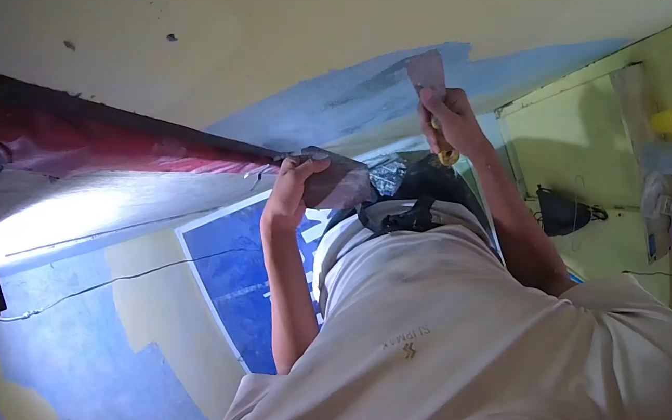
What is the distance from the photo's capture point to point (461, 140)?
1.339ft

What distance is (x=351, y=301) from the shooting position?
0.319m

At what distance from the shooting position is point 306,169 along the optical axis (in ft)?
1.441

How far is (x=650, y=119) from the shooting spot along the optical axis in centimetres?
60.1

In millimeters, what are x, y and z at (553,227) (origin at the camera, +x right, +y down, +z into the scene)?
(1206, 125, 1491)

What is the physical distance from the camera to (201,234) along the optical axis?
7.567 feet

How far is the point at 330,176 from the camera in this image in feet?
1.509

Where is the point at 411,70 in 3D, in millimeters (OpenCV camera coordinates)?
(94, -181, 377)

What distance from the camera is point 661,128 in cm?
53.9

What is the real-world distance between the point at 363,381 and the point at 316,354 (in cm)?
6.5

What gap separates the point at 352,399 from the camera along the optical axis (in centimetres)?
20.2

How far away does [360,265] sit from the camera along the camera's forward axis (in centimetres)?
41.3

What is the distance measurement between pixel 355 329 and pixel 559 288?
12.51 inches

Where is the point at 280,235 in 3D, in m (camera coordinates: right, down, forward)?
(-0.081, 0.036, 0.455)

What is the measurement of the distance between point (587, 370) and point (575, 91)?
4.443 ft
